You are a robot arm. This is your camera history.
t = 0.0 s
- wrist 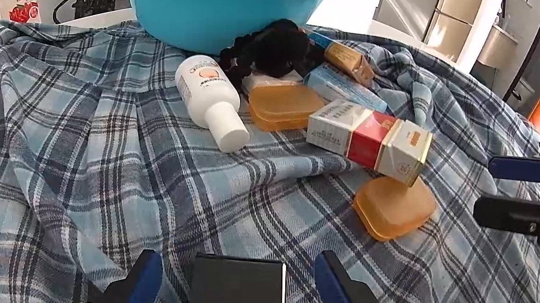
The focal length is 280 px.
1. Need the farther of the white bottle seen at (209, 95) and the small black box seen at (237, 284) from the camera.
the white bottle
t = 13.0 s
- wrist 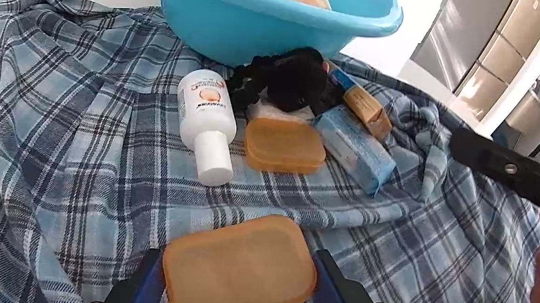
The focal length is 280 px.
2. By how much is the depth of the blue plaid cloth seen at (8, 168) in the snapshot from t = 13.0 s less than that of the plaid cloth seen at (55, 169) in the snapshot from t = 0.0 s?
4.2 cm
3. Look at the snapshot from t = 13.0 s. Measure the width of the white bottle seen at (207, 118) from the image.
3.8 cm
